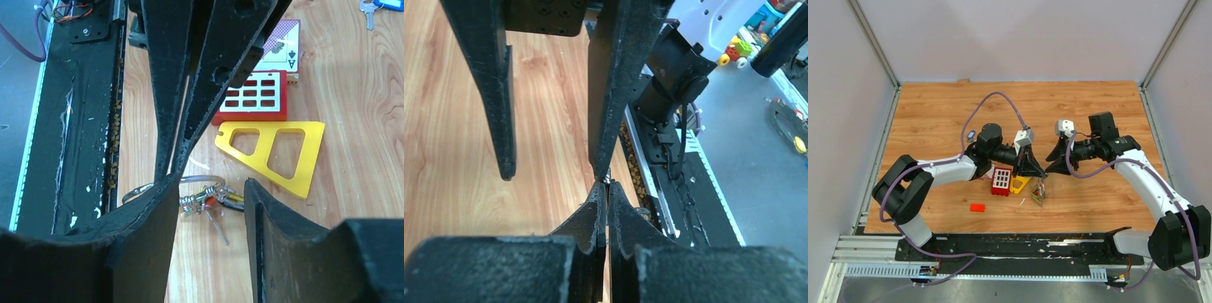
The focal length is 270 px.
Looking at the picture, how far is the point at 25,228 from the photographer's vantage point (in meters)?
0.372

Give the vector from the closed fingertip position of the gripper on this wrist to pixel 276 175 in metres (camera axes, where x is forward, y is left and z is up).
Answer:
(0.162, -0.083, -0.011)

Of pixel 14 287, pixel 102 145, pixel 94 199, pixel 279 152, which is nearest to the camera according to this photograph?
pixel 14 287

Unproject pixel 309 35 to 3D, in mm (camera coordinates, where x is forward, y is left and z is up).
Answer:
(378, -155, 168)

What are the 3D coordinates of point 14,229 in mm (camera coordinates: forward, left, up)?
(376, 249, -104)

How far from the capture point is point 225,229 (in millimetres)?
320

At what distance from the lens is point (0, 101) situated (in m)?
0.452

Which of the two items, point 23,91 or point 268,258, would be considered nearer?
point 268,258

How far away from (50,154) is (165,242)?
35.0cm

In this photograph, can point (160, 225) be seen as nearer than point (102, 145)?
Yes

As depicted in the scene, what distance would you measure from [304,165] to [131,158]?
225 millimetres

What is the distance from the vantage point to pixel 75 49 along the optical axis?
0.455m

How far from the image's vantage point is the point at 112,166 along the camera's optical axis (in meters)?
0.383

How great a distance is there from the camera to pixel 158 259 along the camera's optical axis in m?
0.103

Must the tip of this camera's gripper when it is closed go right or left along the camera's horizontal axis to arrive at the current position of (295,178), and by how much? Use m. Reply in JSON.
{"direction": "right", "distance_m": 0.104}

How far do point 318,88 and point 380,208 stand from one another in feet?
0.549

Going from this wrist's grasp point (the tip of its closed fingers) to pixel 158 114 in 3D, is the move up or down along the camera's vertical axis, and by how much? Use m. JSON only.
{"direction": "up", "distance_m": 0.035}

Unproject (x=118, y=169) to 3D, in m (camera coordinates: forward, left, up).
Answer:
(0.375, 0.112, -0.025)

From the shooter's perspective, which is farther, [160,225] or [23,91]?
[23,91]

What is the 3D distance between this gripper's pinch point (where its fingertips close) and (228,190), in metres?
0.185

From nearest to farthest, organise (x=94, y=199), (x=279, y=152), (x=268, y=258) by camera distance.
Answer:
1. (x=268, y=258)
2. (x=279, y=152)
3. (x=94, y=199)

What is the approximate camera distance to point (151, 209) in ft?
0.331

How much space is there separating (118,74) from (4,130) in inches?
7.61

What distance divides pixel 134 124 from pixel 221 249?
0.208 metres

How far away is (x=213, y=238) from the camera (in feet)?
1.051

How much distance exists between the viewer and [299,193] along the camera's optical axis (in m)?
0.300

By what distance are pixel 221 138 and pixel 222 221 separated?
0.101 metres
